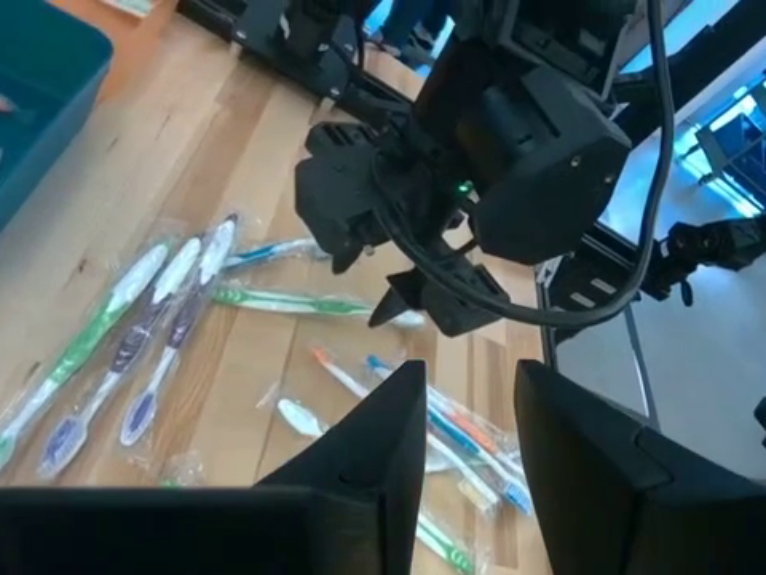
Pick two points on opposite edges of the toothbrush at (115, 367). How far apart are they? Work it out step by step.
Real size ≈ 17.2 cm
Opposite edges: (43, 476), (200, 239)
Size in the image = √((200 − 43)² + (476 − 239)²) = 284 px
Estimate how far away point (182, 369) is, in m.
0.334
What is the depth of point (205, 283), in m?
0.359
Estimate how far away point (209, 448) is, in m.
0.319
